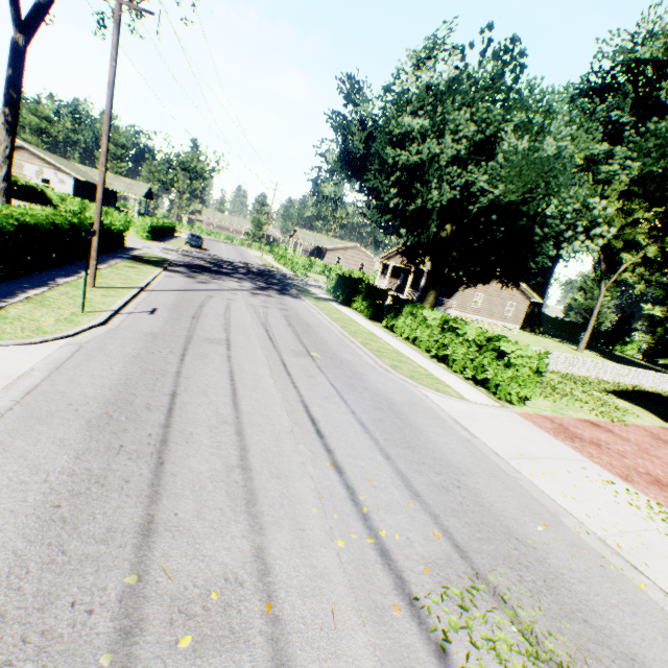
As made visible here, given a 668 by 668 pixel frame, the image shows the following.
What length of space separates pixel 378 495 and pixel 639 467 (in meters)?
8.82

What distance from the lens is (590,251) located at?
35625 mm

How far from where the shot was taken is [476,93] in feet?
44.1

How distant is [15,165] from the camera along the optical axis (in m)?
37.9

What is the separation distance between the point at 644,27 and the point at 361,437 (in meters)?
65.8

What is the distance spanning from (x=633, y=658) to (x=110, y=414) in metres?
7.50

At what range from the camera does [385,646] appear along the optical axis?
3170mm

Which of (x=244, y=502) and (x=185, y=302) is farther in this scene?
(x=185, y=302)

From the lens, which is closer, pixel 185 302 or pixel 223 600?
pixel 223 600

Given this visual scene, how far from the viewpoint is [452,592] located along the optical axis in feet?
12.8

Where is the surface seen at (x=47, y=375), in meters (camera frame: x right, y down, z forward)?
(-5.20, 0.75, 6.06)

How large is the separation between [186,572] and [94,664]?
2.94ft

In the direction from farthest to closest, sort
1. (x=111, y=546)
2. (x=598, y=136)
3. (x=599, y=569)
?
(x=598, y=136), (x=599, y=569), (x=111, y=546)

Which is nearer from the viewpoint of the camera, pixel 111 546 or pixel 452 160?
pixel 111 546

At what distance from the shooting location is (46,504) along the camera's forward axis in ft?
12.0

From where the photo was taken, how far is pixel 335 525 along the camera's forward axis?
4.44 metres

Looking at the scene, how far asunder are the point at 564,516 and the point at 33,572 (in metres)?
7.51

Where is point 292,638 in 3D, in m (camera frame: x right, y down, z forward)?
(-0.37, 2.76, 3.04)

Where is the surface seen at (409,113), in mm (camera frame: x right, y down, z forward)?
(3115, -9088, 13750)

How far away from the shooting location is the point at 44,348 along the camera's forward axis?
7.02m

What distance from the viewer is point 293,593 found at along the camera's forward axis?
11.3ft

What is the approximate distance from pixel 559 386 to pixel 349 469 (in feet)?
52.1

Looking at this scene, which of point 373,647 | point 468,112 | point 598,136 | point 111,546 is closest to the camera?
point 373,647
